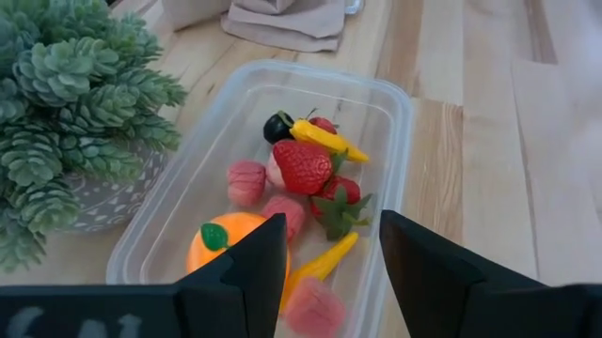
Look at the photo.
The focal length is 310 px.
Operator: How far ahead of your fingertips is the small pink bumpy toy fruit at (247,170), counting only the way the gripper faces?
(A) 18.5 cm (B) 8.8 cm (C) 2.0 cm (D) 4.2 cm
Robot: (B)
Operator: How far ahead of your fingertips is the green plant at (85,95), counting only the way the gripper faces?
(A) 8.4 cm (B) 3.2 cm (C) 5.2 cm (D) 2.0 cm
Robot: (B)
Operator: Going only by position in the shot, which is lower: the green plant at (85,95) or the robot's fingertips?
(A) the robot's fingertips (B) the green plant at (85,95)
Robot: (A)
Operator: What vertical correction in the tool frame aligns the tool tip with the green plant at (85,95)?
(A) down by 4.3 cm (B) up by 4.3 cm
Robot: (B)
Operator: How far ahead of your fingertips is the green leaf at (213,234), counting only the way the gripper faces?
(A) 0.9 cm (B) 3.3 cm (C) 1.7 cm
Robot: (B)
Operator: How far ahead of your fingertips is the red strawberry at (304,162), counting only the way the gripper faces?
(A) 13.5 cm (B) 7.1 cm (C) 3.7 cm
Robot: (B)
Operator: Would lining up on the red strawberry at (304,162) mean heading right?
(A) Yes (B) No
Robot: (B)
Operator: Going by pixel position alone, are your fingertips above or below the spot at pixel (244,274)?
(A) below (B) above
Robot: (B)
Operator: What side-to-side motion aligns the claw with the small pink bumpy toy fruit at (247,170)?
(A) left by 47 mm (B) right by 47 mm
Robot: (A)
